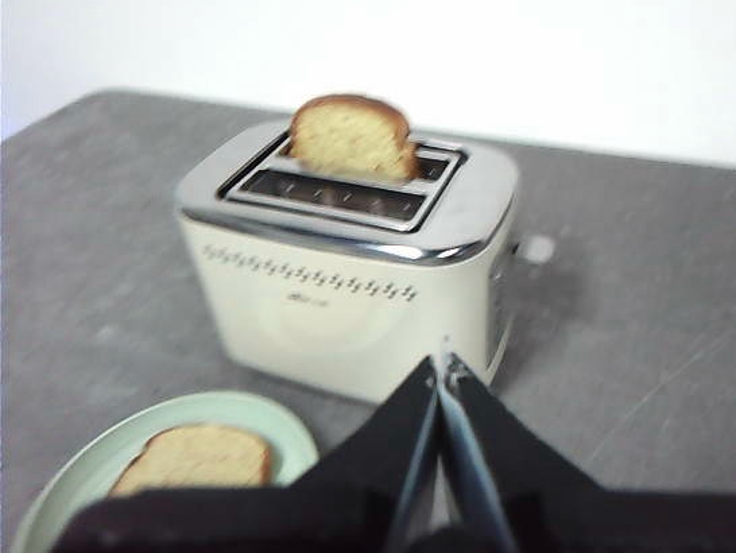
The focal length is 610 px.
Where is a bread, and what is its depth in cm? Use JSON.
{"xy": [196, 453], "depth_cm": 46.4}
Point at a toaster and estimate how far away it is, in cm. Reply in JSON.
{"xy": [337, 278], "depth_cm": 41.3}
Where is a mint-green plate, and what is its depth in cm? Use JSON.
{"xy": [88, 476], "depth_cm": 45.5}
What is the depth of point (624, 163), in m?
0.796
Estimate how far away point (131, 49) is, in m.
0.985
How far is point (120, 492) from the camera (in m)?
0.442
